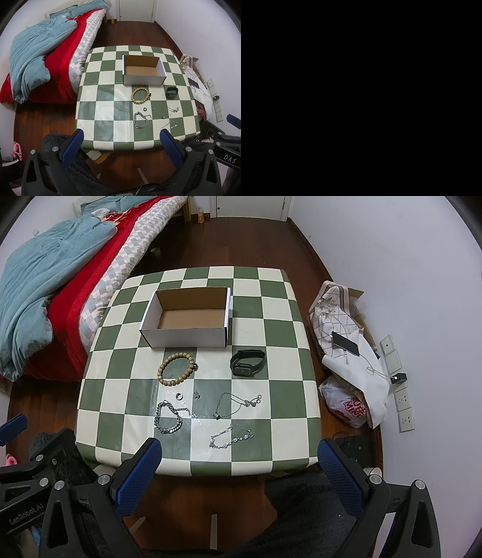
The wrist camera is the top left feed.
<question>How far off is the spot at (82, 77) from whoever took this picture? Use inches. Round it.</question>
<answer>Approximately 17 in.</answer>
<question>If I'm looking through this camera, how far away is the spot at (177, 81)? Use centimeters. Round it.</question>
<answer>The camera is 41 cm from the spot at (177, 81).</answer>
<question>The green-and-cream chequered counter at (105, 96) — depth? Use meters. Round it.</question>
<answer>The depth is 0.39 m.</answer>
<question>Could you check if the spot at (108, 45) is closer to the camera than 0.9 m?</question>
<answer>No.</answer>
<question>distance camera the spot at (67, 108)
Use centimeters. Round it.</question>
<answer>84 cm, roughly.</answer>
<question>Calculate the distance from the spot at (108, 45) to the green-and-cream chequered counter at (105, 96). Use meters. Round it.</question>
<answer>About 1.18 m apart.</answer>
